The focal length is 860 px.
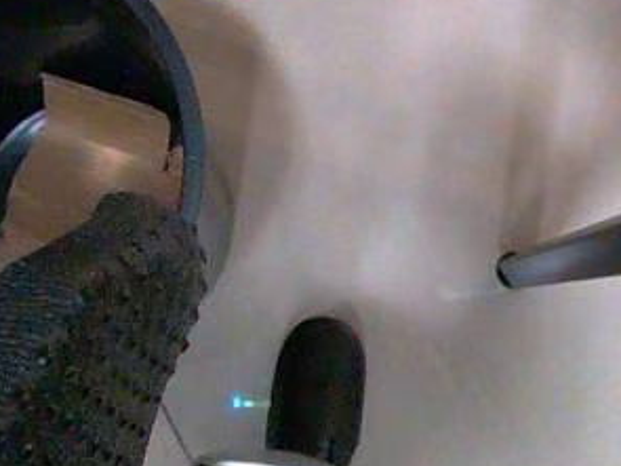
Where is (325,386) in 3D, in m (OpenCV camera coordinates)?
(0.013, 0.110, 0.626)

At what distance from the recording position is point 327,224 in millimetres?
678

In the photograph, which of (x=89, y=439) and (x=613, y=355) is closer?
(x=89, y=439)

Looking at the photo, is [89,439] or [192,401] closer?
[89,439]

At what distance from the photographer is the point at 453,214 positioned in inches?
26.36

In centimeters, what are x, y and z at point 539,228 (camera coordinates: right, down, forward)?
(18.5, -0.3, 66.5)

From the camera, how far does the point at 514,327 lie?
2.165ft

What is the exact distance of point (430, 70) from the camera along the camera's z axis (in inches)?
26.69

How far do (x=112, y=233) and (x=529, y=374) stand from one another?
1.987 feet

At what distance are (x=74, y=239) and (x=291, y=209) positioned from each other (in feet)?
1.941

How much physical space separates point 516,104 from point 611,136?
0.082 m

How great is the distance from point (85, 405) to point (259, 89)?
0.631 meters

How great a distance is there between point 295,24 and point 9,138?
236mm

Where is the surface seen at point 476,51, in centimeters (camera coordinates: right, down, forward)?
(13.7, -14.9, 67.6)

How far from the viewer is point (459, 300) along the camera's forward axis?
66.5 cm

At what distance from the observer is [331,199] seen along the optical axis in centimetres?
67.9

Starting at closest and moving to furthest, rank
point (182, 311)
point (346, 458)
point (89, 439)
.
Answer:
1. point (89, 439)
2. point (182, 311)
3. point (346, 458)

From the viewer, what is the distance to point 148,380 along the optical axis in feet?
0.308

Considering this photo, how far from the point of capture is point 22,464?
0.221ft

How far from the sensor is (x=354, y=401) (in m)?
0.637

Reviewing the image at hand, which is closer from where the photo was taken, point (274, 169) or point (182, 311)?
point (182, 311)

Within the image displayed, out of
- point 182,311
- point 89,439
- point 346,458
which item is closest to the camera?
point 89,439

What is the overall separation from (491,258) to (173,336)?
58.5cm
